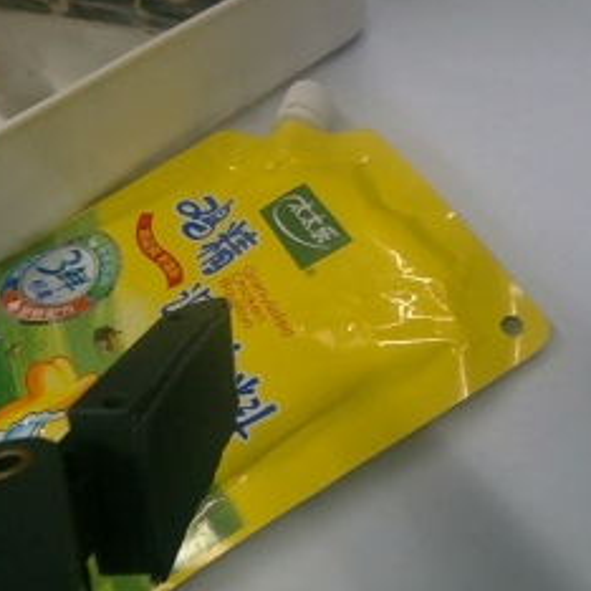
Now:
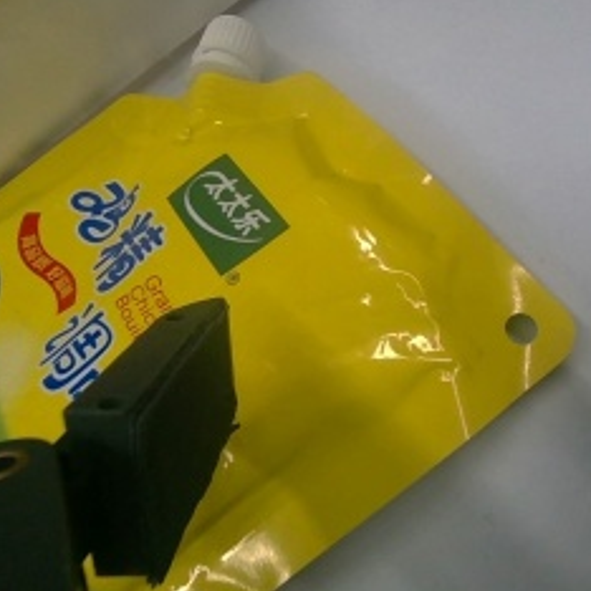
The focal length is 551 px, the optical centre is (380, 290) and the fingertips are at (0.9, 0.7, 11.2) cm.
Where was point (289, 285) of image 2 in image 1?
[350, 281]
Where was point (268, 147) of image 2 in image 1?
[336, 182]
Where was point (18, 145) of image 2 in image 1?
[132, 160]
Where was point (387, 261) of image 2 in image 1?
[421, 270]
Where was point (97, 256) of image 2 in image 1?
[198, 249]
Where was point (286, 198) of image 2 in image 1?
[350, 219]
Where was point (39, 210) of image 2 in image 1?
[152, 211]
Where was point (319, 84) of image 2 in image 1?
[375, 139]
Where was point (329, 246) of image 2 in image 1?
[380, 257]
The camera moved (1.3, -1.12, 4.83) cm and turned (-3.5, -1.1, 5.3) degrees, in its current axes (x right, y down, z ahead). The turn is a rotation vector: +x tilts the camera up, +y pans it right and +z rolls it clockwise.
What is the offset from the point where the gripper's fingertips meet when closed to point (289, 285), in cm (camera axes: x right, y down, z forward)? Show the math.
Same point in image 1: (350, 281)
Lens distortion: small
Corrected for the turn = (350, 281) rotated by (3.5, 1.1, -5.3) degrees = (358, 250)
Parallax in x = 358 - 289 = 69 px
Pixels from centre = 358 - 380 = -22 px
Depth = (focal length * move right - pixels from centre * move ahead) / parallax = (551 * 1.3 - (-22) * 4.83) / 69 = (716.3 - (-106.26)) / 69 = 822.56 / 69 = 11.9 cm
Right of the camera = (x - centre x) * depth / focal length = (289 - 380) * 11.9 / 551 = -2.0 cm
Down from the camera = (y - centre y) * depth / focal length = (285 - 290) * 11.9 / 551 = -0.1 cm
From the fingertips = (right, down, depth) - fingertips = (-2.0, -0.1, 11.9) - (0.9, 0.7, 11.2) = (-2.9, -0.8, 0.7) cm
Would the fingertips close on that exact spot? maybe
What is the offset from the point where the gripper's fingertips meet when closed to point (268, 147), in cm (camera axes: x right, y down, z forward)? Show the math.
Same point in image 1: (336, 182)
Lens distortion: small
Corrected for the turn = (336, 182) rotated by (3.5, 1.1, -5.3) degrees = (335, 151)
Parallax in x = 335 - 268 = 67 px
Pixels from centre = 335 - 380 = -45 px
Depth = (focal length * move right - pixels from centre * move ahead) / parallax = (551 * 1.3 - (-45) * 4.83) / 67 = (716.3 - (-217.35)) / 67 = 933.65 / 67 = 13.9 cm
Right of the camera = (x - centre x) * depth / focal length = (268 - 380) * 13.9 / 551 = -2.8 cm
Down from the camera = (y - centre y) * depth / focal length = (147 - 290) * 13.9 / 551 = -3.6 cm
From the fingertips = (right, down, depth) - fingertips = (-2.8, -3.6, 13.9) - (0.9, 0.7, 11.2) = (-3.7, -4.3, 2.7) cm
Would the fingertips close on that exact spot? no
